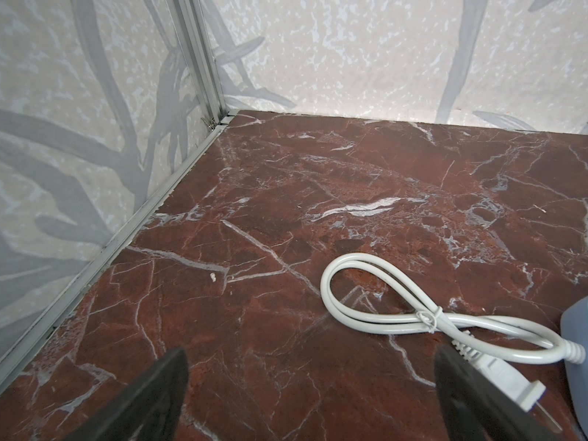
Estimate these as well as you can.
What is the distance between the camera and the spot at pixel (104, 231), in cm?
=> approximately 32 cm
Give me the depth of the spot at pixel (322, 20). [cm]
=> approximately 35 cm
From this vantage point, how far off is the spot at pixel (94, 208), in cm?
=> approximately 30 cm
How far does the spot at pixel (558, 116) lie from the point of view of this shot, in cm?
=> approximately 34 cm
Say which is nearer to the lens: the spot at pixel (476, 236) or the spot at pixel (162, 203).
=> the spot at pixel (476, 236)
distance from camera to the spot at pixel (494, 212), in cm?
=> approximately 24 cm
